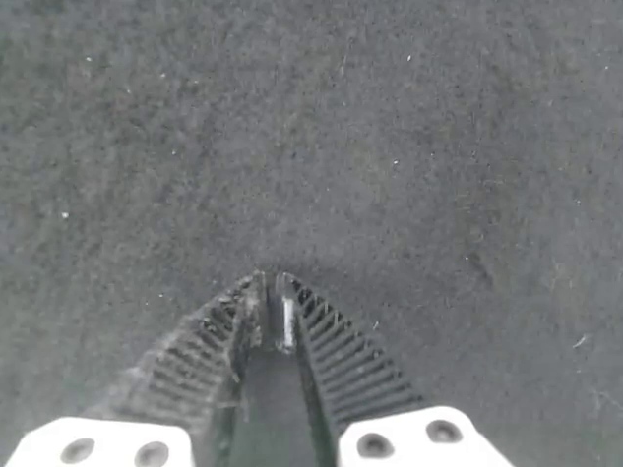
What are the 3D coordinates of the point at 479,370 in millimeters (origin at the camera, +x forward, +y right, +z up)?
(162, 60, -49)

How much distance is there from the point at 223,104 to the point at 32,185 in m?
0.059

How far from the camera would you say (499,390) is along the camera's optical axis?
6.45 inches

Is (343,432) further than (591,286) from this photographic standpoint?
No

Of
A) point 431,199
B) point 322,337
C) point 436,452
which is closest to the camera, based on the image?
point 436,452

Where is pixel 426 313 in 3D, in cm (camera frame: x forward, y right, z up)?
(15.6, 4.0, -2.8)

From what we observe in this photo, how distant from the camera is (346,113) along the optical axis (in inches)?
5.78

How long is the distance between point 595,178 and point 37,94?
0.628 ft

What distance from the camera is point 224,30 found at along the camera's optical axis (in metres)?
0.136

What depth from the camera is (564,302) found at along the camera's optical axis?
0.169 meters

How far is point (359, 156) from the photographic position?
149mm

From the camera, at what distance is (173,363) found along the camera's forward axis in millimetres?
98

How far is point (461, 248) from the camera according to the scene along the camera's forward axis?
6.24 inches

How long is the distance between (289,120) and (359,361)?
79mm

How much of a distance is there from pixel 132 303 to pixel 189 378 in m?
0.050

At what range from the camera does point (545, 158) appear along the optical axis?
165mm

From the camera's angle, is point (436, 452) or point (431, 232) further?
point (431, 232)

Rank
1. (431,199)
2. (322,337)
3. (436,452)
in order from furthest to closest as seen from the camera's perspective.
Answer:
(431,199) → (322,337) → (436,452)

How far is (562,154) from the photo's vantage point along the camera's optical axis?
16.7cm

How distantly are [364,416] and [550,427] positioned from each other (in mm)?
118

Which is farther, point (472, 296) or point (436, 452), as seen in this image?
point (472, 296)

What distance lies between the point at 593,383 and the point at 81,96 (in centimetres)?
20.5

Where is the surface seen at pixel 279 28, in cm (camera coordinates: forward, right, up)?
(13.8, -1.0, 6.4)
